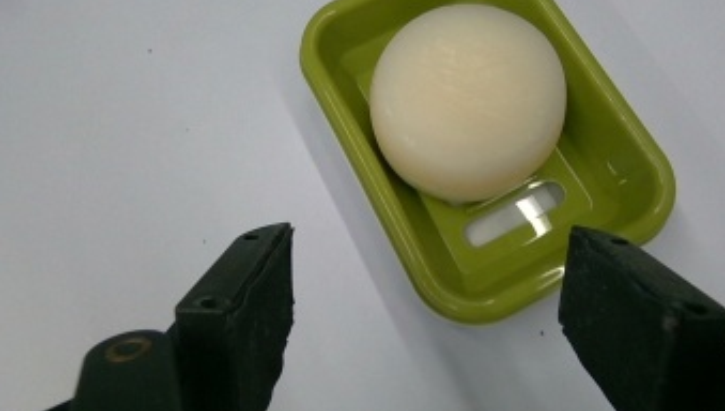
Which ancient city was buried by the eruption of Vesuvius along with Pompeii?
Herculaneum was buried by the same eruption in AD 79.
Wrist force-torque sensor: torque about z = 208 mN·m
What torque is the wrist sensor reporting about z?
The wrist sensor reports a torque of 208 mN·m about z.
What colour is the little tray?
Olive green
Checking: how far is the soap at <465, 103> from my camera right now? No need to be exact.
6 in
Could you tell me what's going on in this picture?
Two dark gripper jaws are near a green tray holding a smooth, rounded cream-coloured object on a white surface.
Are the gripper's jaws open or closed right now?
The jaws are open, with a wide gap between them.
